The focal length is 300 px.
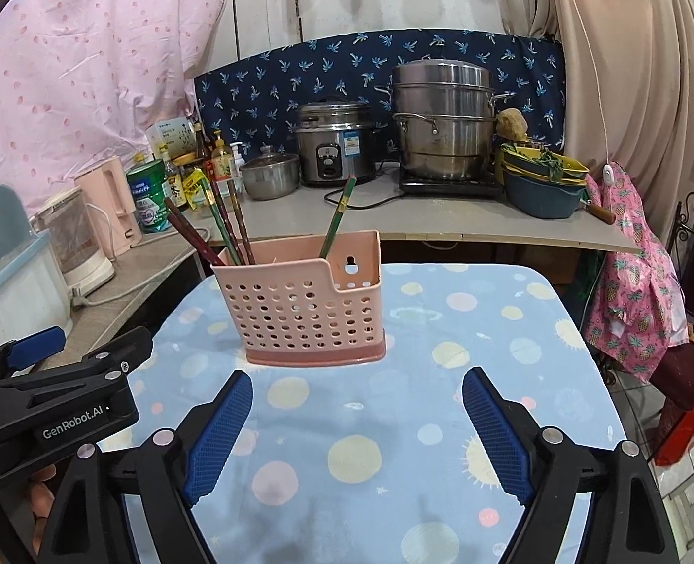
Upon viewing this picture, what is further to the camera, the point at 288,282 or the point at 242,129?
the point at 242,129

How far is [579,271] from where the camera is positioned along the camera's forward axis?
68.4cm

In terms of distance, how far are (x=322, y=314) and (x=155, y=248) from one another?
0.52m

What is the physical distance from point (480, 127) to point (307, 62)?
26.62 inches

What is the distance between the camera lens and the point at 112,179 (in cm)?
54.2

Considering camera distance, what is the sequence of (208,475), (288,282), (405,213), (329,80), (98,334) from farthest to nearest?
1. (329,80)
2. (405,213)
3. (98,334)
4. (288,282)
5. (208,475)

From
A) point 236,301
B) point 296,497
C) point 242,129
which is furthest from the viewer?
point 242,129

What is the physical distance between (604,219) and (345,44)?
3.280 ft

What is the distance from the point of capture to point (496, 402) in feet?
0.28

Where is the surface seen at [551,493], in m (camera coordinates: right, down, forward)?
(0.047, 0.049, 0.046)

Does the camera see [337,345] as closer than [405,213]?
Yes

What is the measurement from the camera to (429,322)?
411mm

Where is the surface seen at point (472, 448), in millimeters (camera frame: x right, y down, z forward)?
(121, 161, 246)

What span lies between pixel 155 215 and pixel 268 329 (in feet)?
2.20

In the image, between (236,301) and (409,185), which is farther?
(409,185)

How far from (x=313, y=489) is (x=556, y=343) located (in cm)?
34.9

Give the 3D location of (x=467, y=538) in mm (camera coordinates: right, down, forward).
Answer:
(99, 214, 173)

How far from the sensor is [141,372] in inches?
14.81

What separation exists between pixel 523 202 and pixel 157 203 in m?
0.98

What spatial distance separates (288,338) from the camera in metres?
0.35

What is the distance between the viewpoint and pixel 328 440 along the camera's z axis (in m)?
0.28

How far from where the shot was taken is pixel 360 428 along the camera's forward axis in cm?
28.7

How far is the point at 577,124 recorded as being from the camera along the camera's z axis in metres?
0.71
